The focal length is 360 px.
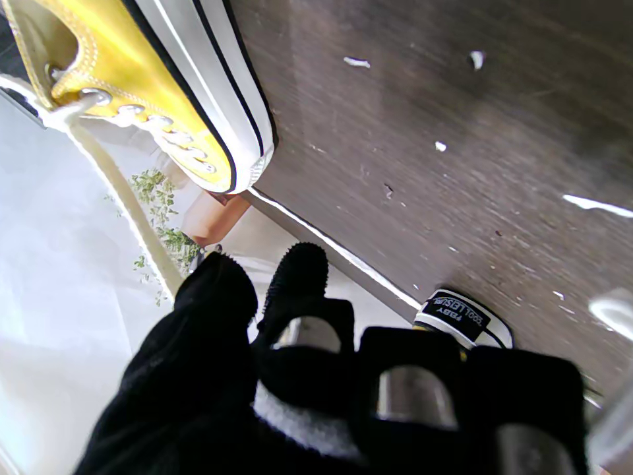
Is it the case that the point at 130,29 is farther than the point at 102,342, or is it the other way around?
the point at 102,342

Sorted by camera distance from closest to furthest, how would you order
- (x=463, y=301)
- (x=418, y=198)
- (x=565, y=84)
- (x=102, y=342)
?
(x=565, y=84) < (x=418, y=198) < (x=463, y=301) < (x=102, y=342)

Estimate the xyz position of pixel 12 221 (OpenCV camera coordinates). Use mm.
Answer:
(-497, -25, 583)

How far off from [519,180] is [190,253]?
51.0 cm

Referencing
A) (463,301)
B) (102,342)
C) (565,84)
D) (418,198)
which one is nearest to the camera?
(565,84)

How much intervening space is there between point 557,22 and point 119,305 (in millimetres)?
606

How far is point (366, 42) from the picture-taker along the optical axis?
0.106 m

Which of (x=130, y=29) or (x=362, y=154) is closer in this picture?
(x=130, y=29)

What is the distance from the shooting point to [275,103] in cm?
19.1

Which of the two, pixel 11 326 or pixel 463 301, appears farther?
pixel 11 326

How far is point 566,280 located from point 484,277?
2.12 inches

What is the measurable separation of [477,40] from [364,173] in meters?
0.109

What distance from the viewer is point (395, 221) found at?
21.6 centimetres

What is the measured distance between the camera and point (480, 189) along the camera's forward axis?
0.127 metres

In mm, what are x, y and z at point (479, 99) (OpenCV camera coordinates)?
(42, -35, 94)

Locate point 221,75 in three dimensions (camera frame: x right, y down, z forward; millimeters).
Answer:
(-40, -68, 155)

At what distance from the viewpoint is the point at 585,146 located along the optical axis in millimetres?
83

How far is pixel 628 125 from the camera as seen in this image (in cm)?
7.2

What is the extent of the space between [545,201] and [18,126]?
79.5 centimetres

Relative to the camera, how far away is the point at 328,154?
0.652ft

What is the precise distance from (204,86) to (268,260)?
392mm

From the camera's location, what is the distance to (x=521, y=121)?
9.0 centimetres

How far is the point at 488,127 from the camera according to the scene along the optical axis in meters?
0.100
